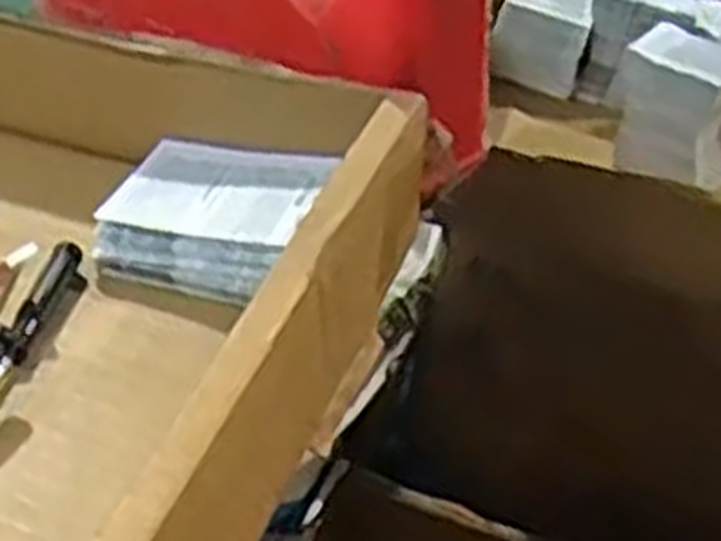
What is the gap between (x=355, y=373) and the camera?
1.259 ft

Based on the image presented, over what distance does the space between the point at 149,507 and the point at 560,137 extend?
0.55 m

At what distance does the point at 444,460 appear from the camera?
88.3 centimetres

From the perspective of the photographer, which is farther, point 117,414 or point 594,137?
point 594,137

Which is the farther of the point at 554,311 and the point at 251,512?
the point at 554,311

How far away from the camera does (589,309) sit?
0.77 m

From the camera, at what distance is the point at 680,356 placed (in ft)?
2.53

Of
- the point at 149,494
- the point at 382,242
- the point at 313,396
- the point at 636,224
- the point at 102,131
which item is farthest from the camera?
the point at 636,224

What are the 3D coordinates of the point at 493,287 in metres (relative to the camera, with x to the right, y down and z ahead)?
(0.081, 0.010, 0.796)

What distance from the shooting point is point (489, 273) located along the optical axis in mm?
790

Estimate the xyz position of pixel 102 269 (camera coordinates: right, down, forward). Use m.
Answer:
(-0.081, 0.000, 0.401)

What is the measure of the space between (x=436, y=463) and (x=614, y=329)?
0.18 meters

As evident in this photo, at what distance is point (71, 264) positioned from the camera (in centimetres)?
40.0

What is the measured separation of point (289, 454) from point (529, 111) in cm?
47.9

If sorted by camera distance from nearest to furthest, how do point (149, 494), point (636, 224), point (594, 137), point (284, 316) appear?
1. point (149, 494)
2. point (284, 316)
3. point (636, 224)
4. point (594, 137)

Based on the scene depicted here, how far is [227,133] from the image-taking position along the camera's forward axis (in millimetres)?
435

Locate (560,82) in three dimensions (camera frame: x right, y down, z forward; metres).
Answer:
(0.123, -0.116, 0.800)

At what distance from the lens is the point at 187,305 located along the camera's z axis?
39.5 cm

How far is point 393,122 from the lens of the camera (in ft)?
1.27

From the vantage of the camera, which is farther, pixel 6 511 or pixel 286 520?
pixel 286 520

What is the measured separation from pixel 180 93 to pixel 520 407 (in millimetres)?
465

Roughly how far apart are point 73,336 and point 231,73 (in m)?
0.10

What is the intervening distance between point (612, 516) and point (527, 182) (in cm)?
31.9
